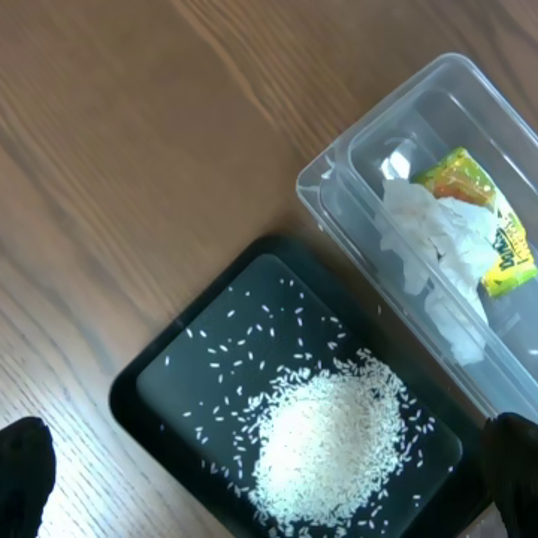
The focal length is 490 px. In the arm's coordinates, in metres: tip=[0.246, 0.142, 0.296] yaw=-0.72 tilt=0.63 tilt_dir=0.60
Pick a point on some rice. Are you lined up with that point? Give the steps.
Rice: pixel (329, 440)
Going straight down, the gripper lands at: (194, 366)
Gap right in the image ≈ 0.112 m
Gap up in the image ≈ -0.060 m
Image right, in the arm's axes = (cos(yaw), sin(yaw)) = (cos(-0.72), sin(-0.72)) = (0.752, -0.659)
Image up, in the arm's axes = (-sin(yaw), cos(yaw)) = (0.659, 0.752)
Move = gap right × image right + gap up × image up = 0.112 × (0.752, -0.659) + (-0.060) × (0.659, 0.752) = (0.045, -0.119) m
Goal = tip + move = (0.246, 0.142) + (0.045, -0.119) = (0.291, 0.023) m
Length of the move = √(0.045² + (-0.119)²) = 0.127 m
Lined up (within 0.02 m)? 0.127 ≥ 0.02, so no
